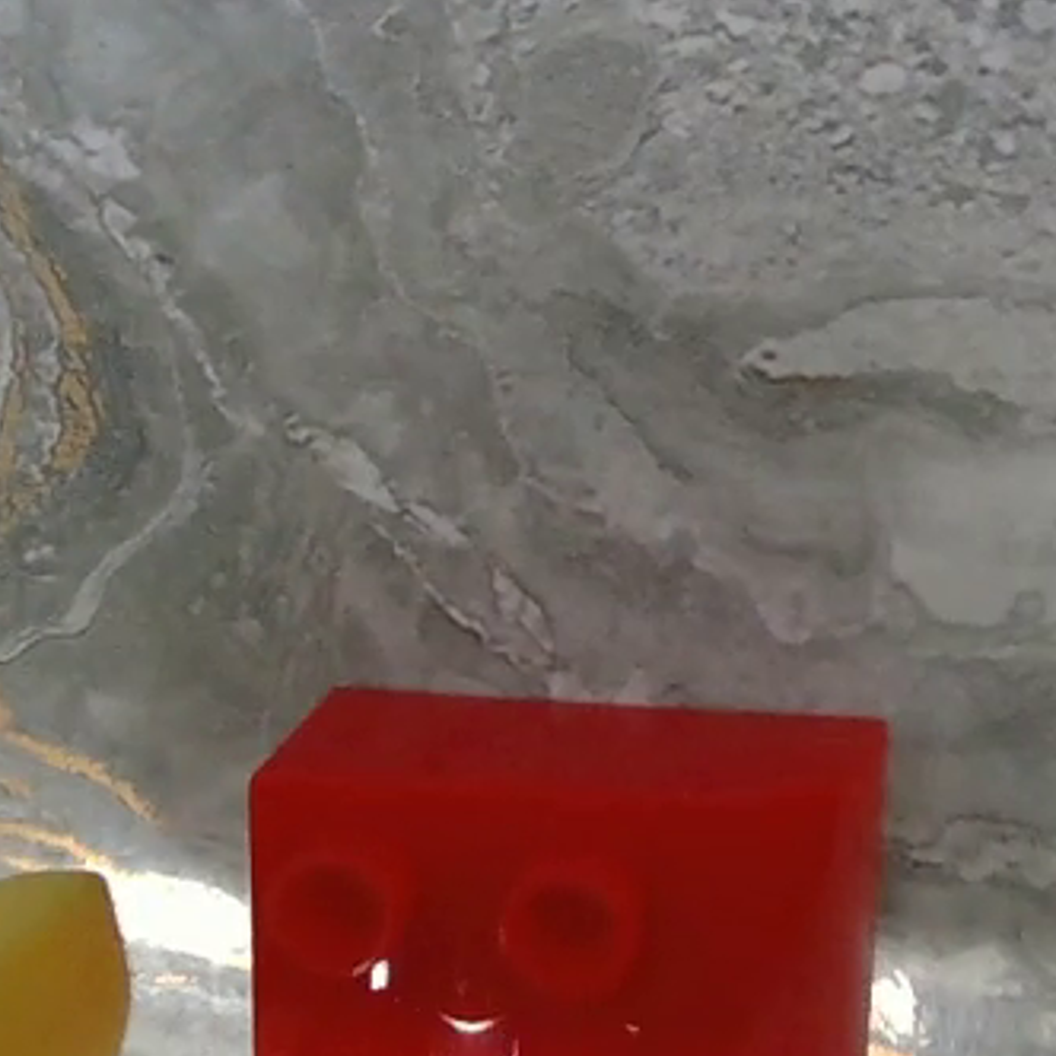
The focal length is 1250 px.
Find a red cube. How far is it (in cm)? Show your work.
Location: (567, 933)
Edge pixels: (257, 934), (869, 969)
Size in pixels = sqrt((869 - 257)^2 + (969 - 934)^2) = 613 px
Physical size ≈ 4.6 cm
Depth = focal length * physical size / size in pixels = 1250 * 4.6 / 613 = 9.4 cm
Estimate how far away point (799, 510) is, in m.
0.102
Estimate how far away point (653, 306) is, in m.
0.100
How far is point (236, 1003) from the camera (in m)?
0.112
